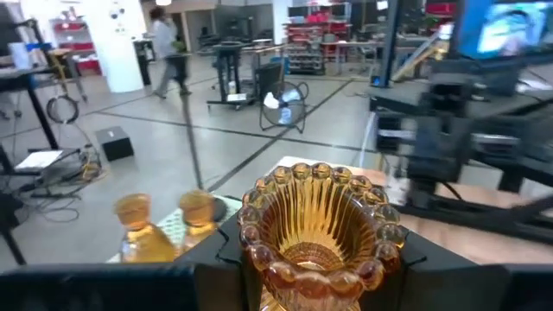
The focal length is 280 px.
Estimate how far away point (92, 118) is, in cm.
421.0
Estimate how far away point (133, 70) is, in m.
5.484
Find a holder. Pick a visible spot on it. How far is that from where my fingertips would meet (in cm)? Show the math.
Where the fingertips would meet: at (304, 207), depth ≈ 11.0 cm
Holder: at (315, 226), depth ≈ 9.3 cm
Ahead = object depth − fingertip depth = 9.3 − 11.0 = -1.7 cm
Right of the fingertips ≈ 0.2 cm
Down from the fingertips ≈ 0.4 cm
Total distance = √(ahead² + right² + down²) = √((-1.7)² + 0.2² + 0.4²) = 1.8 cm
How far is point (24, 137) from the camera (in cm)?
329.9
